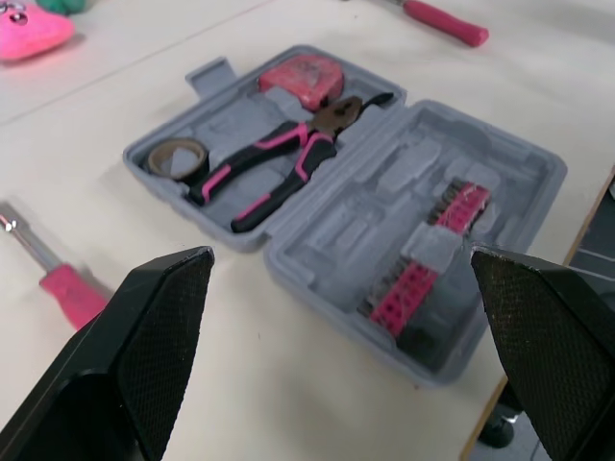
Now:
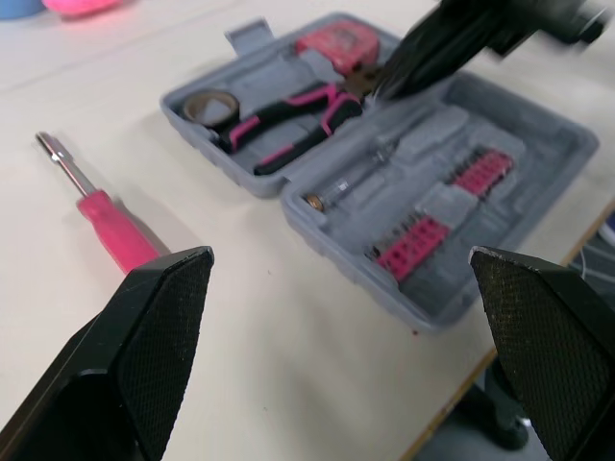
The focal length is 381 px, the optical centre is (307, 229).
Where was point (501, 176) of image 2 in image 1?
[480, 210]
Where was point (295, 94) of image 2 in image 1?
[265, 137]
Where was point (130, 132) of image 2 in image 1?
[91, 189]
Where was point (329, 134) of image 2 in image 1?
[305, 180]
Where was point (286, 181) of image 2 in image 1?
[268, 237]
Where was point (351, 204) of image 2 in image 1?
[336, 252]
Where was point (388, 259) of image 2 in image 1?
[382, 314]
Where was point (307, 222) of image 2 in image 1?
[294, 281]
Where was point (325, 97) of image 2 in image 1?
[296, 138]
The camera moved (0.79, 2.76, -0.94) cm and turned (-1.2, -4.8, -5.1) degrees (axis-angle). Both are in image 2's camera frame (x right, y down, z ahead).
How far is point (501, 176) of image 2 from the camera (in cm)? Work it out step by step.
Match in image 1: (480, 210)
Lens distortion: small
Corrected for the turn = (480, 210) rotated by (1.2, 4.8, 5.1) degrees = (522, 219)
Shift in y = 219 - 176 = 43 px
Pixels from centre = 219 - 229 = -10 px
Depth = (focal length × move down - pixels from centre × move ahead) / shift = (381 × 2.76 - (-10) × (-0.94)) / 43 = (1051.56 - 9.4) / 43 = 1042.16 / 43 = 24.2 cm
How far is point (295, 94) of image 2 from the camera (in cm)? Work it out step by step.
Match in image 1: (265, 137)
Lens distortion: small
Corrected for the turn = (265, 137) rotated by (1.2, 4.8, 5.1) degrees = (306, 127)
Shift in y = 127 - 94 = 33 px
Pixels from centre = 127 - 229 = -102 px
Depth = (focal length × move down - pixels from centre × move ahead) / shift = (381 × 2.76 - (-102) × (-0.94)) / 33 = (1051.56 - 95.88) / 33 = 955.68 / 33 = 29.0 cm
